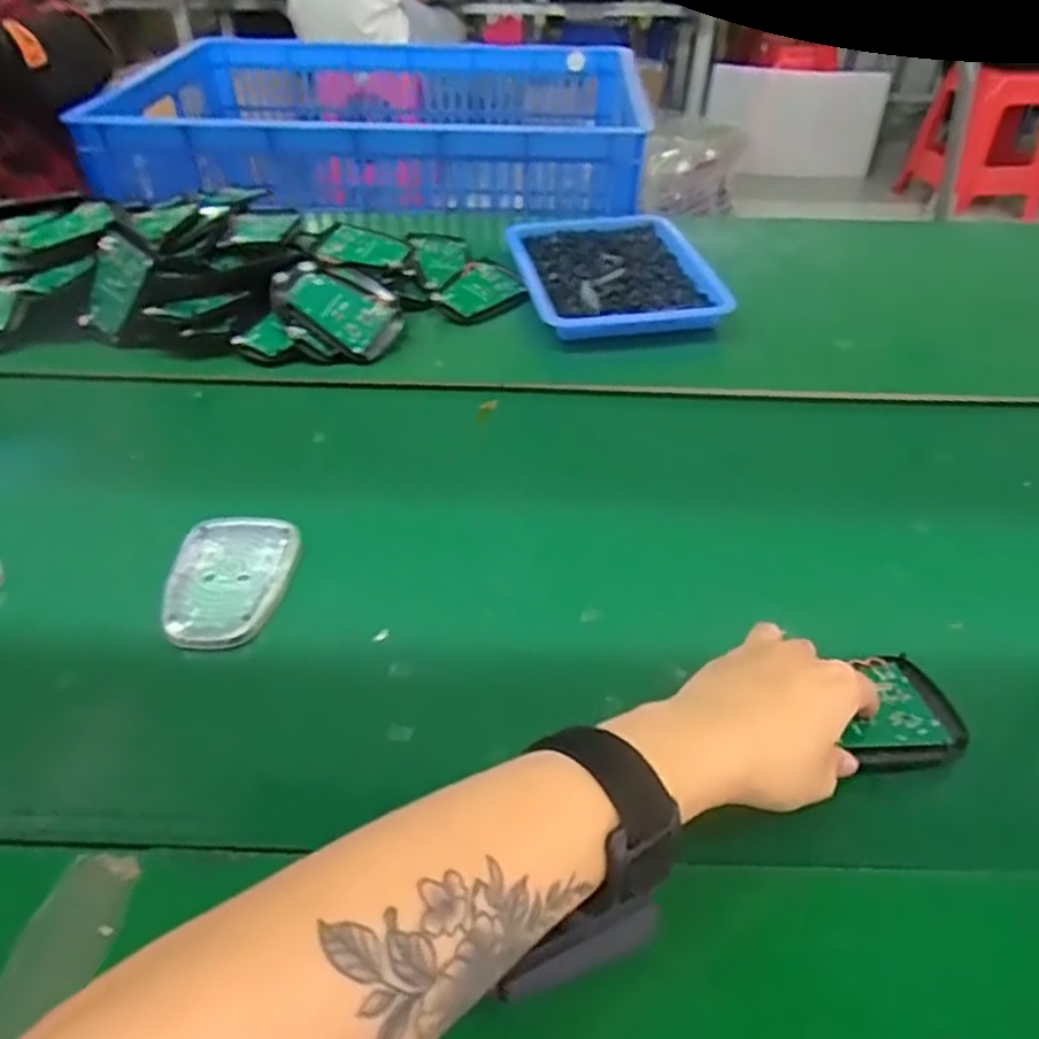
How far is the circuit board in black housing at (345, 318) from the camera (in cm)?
68.8
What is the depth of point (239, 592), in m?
0.479
